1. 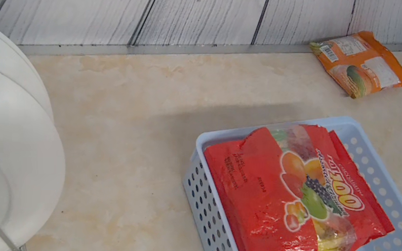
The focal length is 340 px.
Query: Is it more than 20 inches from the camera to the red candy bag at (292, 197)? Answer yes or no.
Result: no
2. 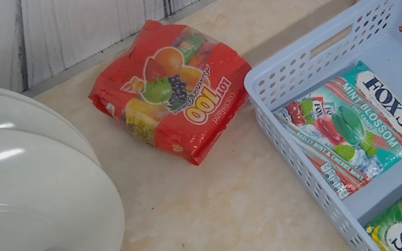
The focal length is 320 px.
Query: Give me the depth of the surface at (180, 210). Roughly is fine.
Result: roughly 15 inches
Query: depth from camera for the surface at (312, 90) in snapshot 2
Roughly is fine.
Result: roughly 16 inches
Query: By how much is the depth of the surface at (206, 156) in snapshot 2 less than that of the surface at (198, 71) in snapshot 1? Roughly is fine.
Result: 7 inches
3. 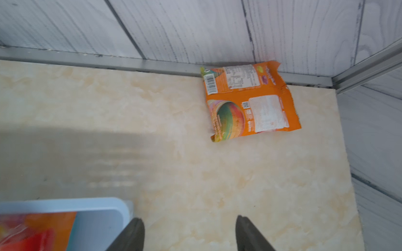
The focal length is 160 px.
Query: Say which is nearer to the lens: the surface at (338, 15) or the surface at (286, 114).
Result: the surface at (338, 15)
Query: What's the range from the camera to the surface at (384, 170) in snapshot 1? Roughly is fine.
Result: roughly 19 inches
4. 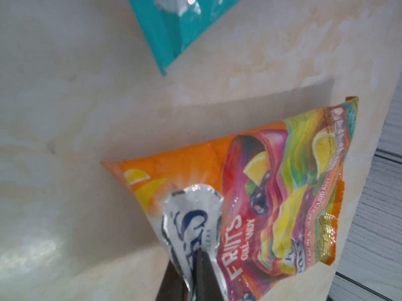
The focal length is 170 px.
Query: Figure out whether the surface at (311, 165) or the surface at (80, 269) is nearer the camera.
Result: the surface at (80, 269)
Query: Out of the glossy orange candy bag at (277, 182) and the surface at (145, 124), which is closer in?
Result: the surface at (145, 124)
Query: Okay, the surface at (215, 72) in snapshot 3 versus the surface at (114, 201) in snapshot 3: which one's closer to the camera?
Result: the surface at (114, 201) in snapshot 3
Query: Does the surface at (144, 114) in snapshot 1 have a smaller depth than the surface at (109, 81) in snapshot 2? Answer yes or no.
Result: no
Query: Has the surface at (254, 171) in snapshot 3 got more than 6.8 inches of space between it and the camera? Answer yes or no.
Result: yes
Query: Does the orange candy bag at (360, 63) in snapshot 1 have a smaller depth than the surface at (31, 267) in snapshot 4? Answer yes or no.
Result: no
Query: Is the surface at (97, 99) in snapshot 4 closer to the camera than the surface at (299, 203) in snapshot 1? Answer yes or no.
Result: yes
